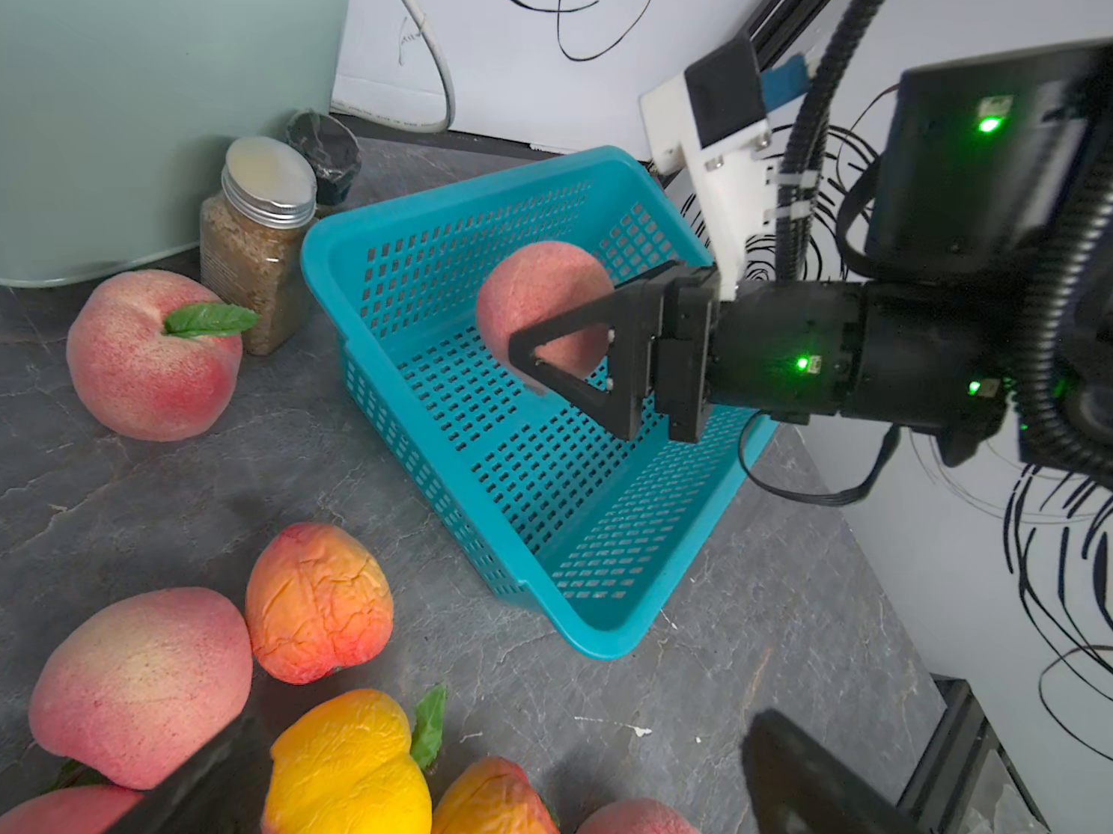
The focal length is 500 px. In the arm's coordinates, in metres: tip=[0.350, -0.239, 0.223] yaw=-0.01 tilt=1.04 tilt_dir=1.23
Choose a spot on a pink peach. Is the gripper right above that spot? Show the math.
Pink peach: at (53, 826)
Spot straight below the gripper: (329, 735)
Gap right in the picture ~ -0.087 m
Gap up in the picture ~ -0.025 m
Picture right, in the arm's axes = (cos(yaw), sin(yaw)) = (cos(-0.01), sin(-0.01)) = (1.000, -0.010)
Picture up, in the arm's axes = (-sin(yaw), cos(yaw)) = (0.010, 1.000)
Move = gap right * picture right + gap up * picture up = -0.087 * (1.000, -0.010) + (-0.025) * (0.010, 1.000) = (-0.087, -0.024) m
Target = tip + move = (0.350, -0.239) + (-0.087, -0.024) = (0.263, -0.263) m
Distance to move = sqrt((-0.087)**2 + (-0.024)**2) = 0.090 m
Lined up (within 0.02 m)? 0.090 >= 0.02, so no
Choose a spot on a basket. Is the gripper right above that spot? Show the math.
Basket: at (581, 517)
Spot straight below the gripper: (329, 735)
Gap right in the picture ~ 0.186 m
Gap up in the picture ~ 0.143 m
Picture right, in the arm's axes = (cos(yaw), sin(yaw)) = (cos(-0.01), sin(-0.01)) = (1.000, -0.010)
Picture up, in the arm's axes = (-sin(yaw), cos(yaw)) = (0.010, 1.000)
Move = gap right * picture right + gap up * picture up = 0.186 * (1.000, -0.010) + 0.143 * (0.010, 1.000) = (0.187, 0.141) m
Target = tip + move = (0.350, -0.239) + (0.187, 0.141) = (0.537, -0.098) m
Distance to move = sqrt(0.187**2 + 0.141**2) = 0.234 m
Lined up (within 0.02 m)? 0.234 >= 0.02, so no
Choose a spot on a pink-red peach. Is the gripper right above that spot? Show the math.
Pink-red peach: at (153, 383)
Spot straight below the gripper: (329, 735)
Gap right in the picture ~ -0.101 m
Gap up in the picture ~ 0.135 m
Picture right, in the arm's axes = (cos(yaw), sin(yaw)) = (cos(-0.01), sin(-0.01)) = (1.000, -0.010)
Picture up, in the arm's axes = (-sin(yaw), cos(yaw)) = (0.010, 1.000)
Move = gap right * picture right + gap up * picture up = -0.101 * (1.000, -0.010) + 0.135 * (0.010, 1.000) = (-0.100, 0.136) m
Target = tip + move = (0.350, -0.239) + (-0.100, 0.136) = (0.250, -0.103) m
Distance to move = sqrt((-0.100)**2 + 0.136**2) = 0.169 m
Lined up (within 0.02 m)? 0.169 >= 0.02, so no
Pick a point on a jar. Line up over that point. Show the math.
Jar: at (257, 215)
Spot straight below the gripper: (329, 735)
Gap right in the picture ~ -0.076 m
Gap up in the picture ~ 0.209 m
Picture right, in the arm's axes = (cos(yaw), sin(yaw)) = (cos(-0.01), sin(-0.01)) = (1.000, -0.010)
Picture up, in the arm's axes = (-sin(yaw), cos(yaw)) = (0.010, 1.000)
Move = gap right * picture right + gap up * picture up = -0.076 * (1.000, -0.010) + 0.209 * (0.010, 1.000) = (-0.074, 0.210) m
Target = tip + move = (0.350, -0.239) + (-0.074, 0.210) = (0.276, -0.029) m
Distance to move = sqrt((-0.074)**2 + 0.210**2) = 0.223 m
Lined up already (within 0.02 m)? 0.223 >= 0.02, so no
